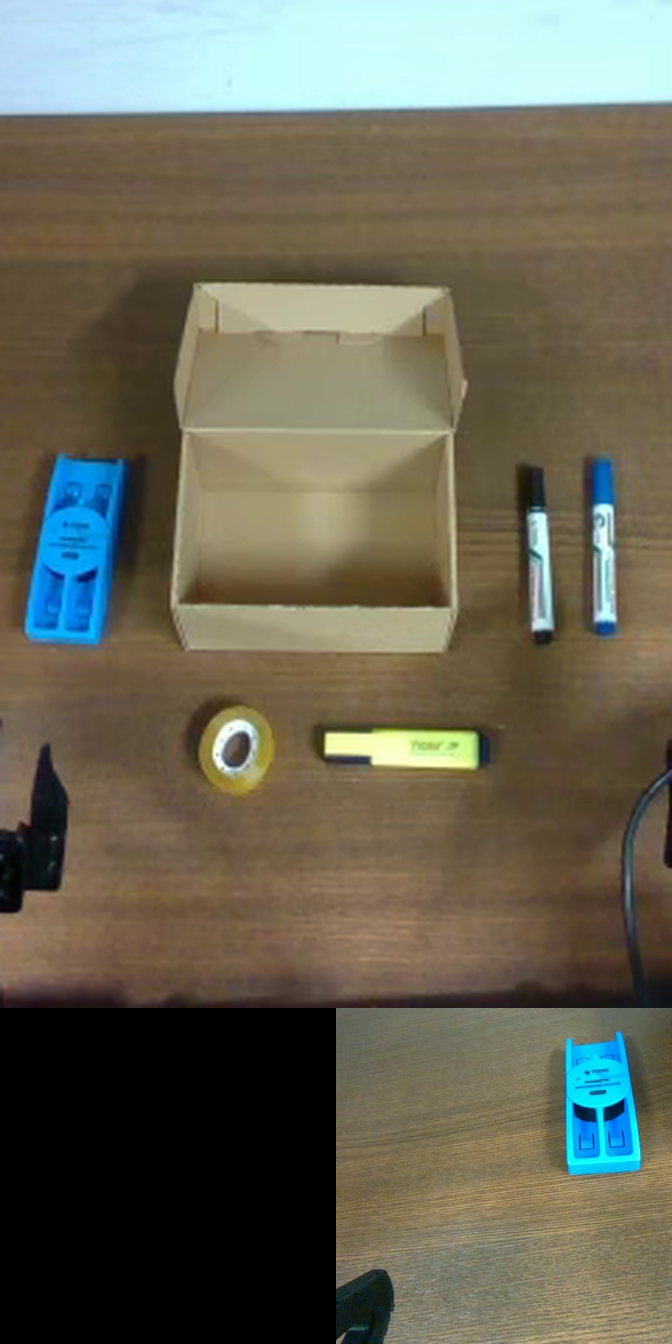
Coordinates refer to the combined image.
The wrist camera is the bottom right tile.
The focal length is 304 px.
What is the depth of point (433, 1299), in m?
0.203
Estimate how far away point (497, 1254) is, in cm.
21.2
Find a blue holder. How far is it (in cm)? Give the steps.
Position in the image: (600, 1105)
Opposite edges: (565, 1105), (633, 1101)
Span in the image = √((633 − 565)² + (1105 − 1101)²) = 68 px
True span ≈ 5.2 cm
Distance = focal length × true span ÷ span in the image = 304 × 5.2 ÷ 68 = 23.2 cm
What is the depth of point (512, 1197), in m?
0.232
